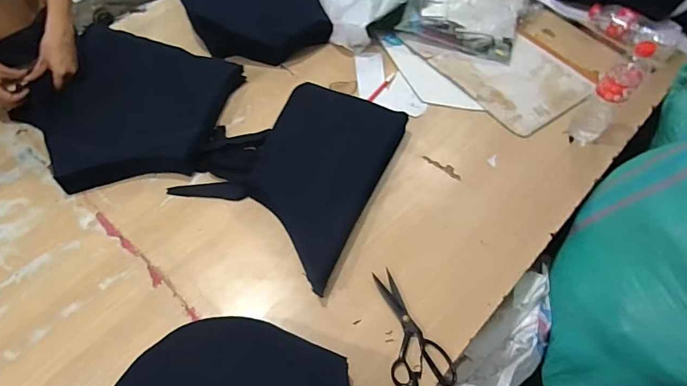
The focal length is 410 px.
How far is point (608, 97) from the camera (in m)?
0.799
